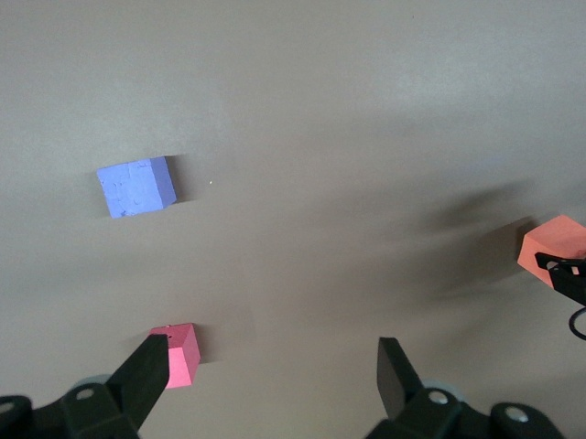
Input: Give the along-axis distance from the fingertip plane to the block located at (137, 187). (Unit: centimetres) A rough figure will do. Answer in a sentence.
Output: Depth-wise, along the approach, the block located at (137, 187) lies in front of the fingers by 24cm.
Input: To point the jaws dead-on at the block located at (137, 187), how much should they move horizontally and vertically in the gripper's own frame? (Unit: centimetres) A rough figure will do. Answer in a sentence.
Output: The in-plane displacement from the gripper axis to the block located at (137, 187) amounts to 17cm left and 8cm up.
